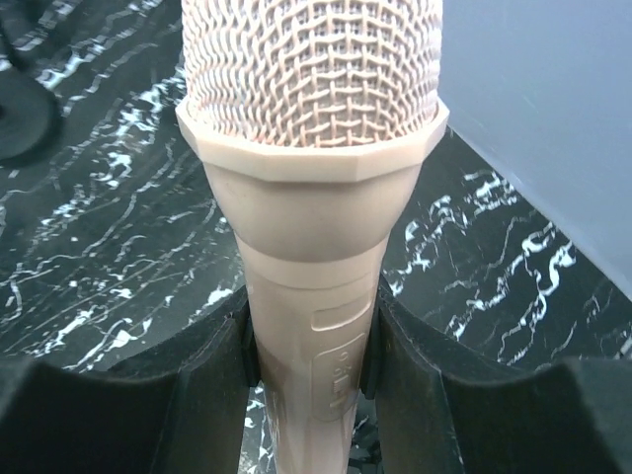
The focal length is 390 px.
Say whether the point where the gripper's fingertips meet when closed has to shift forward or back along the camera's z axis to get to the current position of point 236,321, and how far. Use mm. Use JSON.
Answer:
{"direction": "back", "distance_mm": 46}

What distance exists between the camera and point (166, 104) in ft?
1.502

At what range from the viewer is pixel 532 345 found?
451 mm

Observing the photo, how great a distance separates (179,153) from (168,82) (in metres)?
0.092

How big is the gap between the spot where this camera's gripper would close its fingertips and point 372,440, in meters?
0.287

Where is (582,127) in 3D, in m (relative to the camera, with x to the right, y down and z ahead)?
(0.253, -0.108, 0.365)

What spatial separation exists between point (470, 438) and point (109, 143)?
1.604 feet

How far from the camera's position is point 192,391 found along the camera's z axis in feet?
0.211

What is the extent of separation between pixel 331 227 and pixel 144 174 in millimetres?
424

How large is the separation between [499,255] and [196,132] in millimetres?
465

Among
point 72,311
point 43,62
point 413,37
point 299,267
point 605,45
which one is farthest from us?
point 43,62

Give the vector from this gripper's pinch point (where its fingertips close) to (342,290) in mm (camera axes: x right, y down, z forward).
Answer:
(8, -8, -57)

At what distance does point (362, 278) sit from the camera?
3.70 inches

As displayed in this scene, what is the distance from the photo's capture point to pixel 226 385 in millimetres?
89

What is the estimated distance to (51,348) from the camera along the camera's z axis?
0.402 metres

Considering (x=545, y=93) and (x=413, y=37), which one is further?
(x=545, y=93)

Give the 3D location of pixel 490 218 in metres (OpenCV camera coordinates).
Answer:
(0.213, -0.027, 0.472)

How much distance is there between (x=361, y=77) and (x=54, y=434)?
0.060m

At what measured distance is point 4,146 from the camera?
1.368 ft

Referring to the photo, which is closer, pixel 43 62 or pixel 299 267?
pixel 299 267

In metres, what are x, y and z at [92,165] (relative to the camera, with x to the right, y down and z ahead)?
(-0.255, -0.086, 0.438)

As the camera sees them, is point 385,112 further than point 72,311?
No

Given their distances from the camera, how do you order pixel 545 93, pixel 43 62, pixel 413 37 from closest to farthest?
pixel 413 37 → pixel 545 93 → pixel 43 62

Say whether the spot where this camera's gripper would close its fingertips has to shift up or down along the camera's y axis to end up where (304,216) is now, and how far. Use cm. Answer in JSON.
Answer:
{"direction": "up", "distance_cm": 2.4}

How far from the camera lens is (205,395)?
0.237 ft

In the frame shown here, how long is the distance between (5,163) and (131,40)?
203mm

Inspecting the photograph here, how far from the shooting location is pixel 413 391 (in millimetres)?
76
